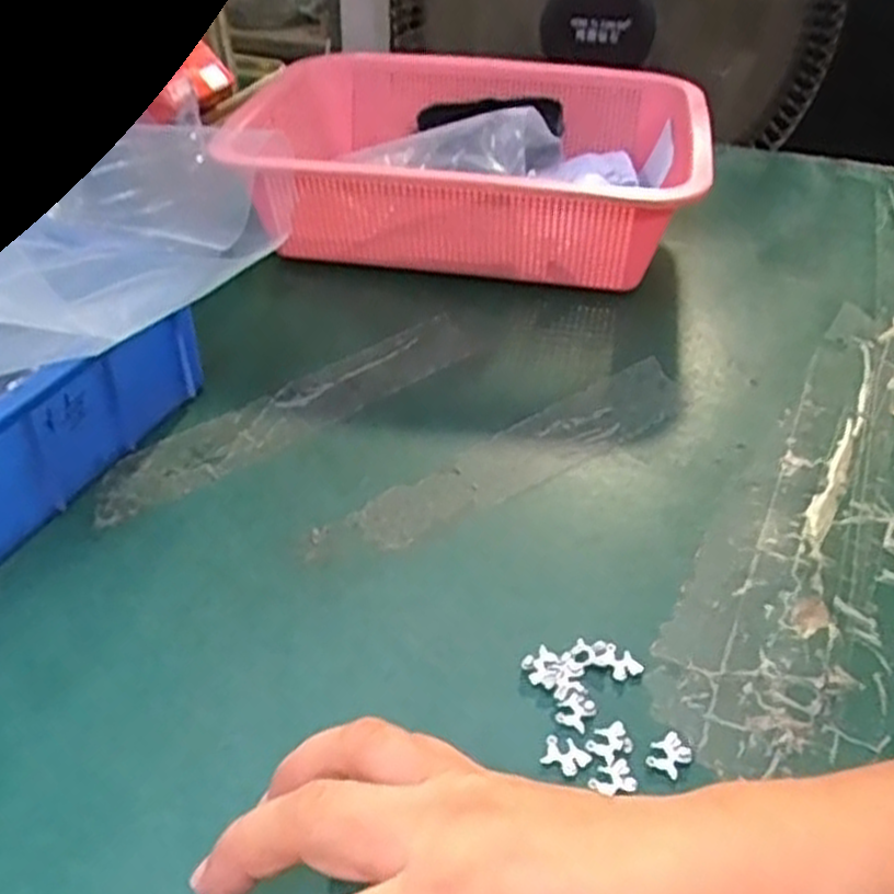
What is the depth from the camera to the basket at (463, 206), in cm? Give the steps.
Edge pixels: (210, 141), (712, 187)
Real size parallel to the image plane ~ 33.9 cm
Size in the image = sqrt((712 - 210)**2 + (187 - 141)**2) = 504 px
Focal length ~ 860 px
Depth = focal length * real size / size in the image = 860 * 33.9 / 504 = 57.8 cm
